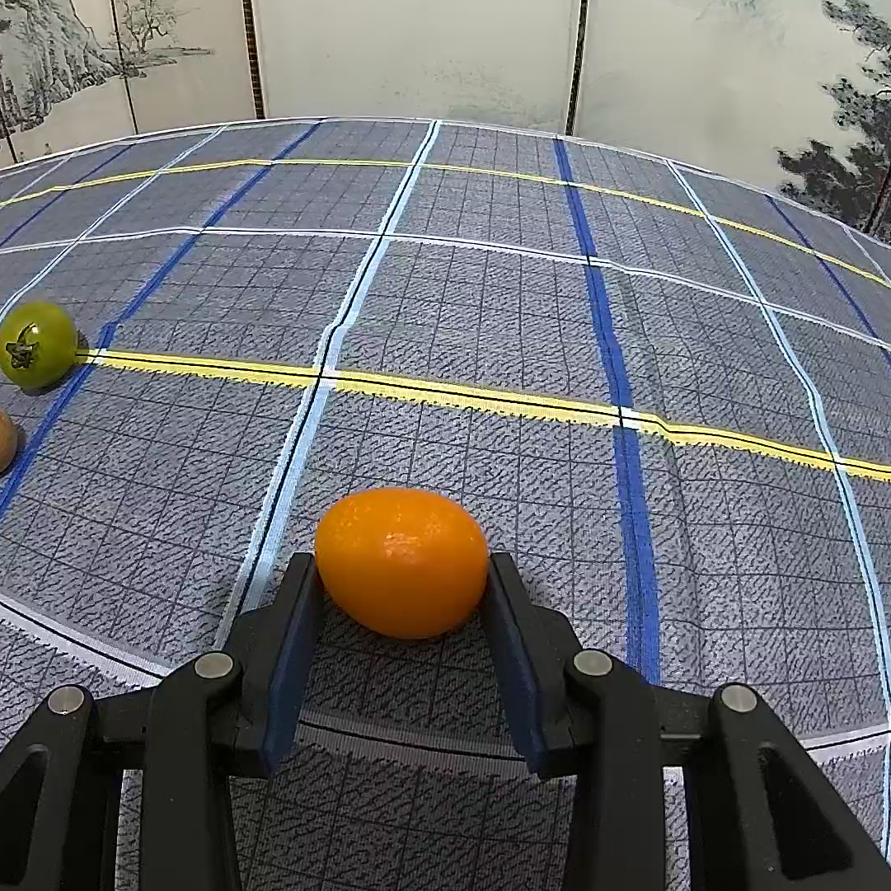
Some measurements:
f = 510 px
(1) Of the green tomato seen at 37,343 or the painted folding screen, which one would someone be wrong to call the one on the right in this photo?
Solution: the green tomato
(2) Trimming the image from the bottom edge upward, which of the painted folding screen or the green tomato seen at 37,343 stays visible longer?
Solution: the painted folding screen
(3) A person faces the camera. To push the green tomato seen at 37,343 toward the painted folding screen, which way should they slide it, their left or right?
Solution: left
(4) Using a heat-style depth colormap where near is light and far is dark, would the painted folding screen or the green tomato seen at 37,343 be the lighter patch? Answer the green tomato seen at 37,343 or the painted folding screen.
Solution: the green tomato
